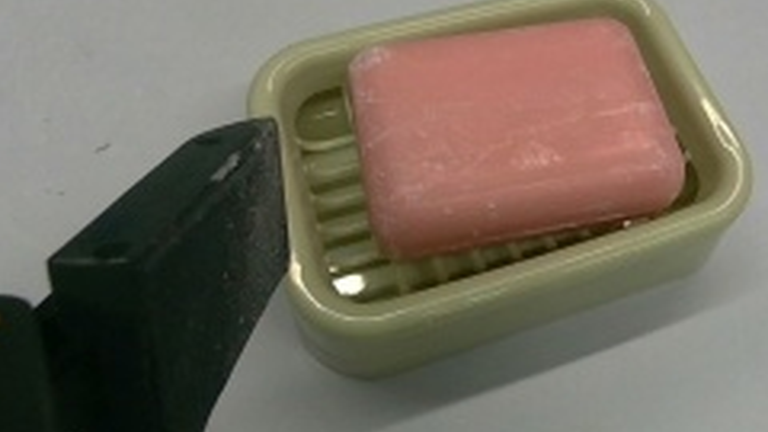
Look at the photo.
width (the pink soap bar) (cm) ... 7.3
